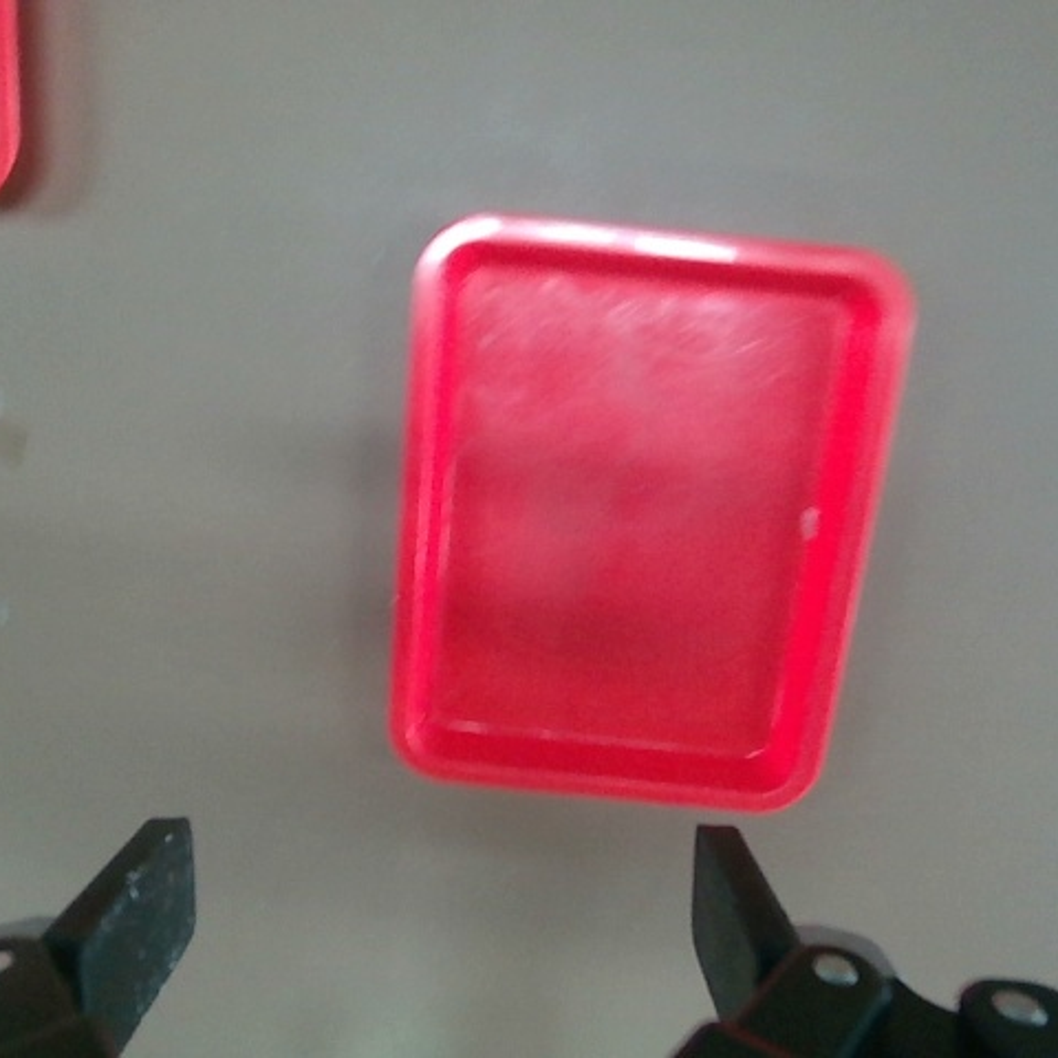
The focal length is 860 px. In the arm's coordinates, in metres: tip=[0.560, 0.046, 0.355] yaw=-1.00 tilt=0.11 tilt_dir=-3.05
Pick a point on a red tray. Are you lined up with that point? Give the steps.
Red tray: at (651, 413)
Where the gripper would land: (513, 505)
Offset right in the picture ≈ 0.081 m
Offset up in the picture ≈ 0.055 m
Picture right, in the arm's axes = (cos(yaw), sin(yaw)) = (cos(-1.00), sin(-1.00)) = (0.540, -0.841)
Picture up, in the arm's axes = (-sin(yaw), cos(yaw)) = (0.841, 0.540)
Move = offset right × picture right + offset up × picture up = 0.081 × (0.540, -0.841) + 0.055 × (0.841, 0.540) = (0.090, -0.038) m
Target = tip + move = (0.560, 0.046) + (0.090, -0.038) = (0.650, 0.008) m
Distance to move = √(0.090² + (-0.038)²) = 0.098 m
Lined up (within 0.02 m)? 0.098 ≥ 0.02, so no
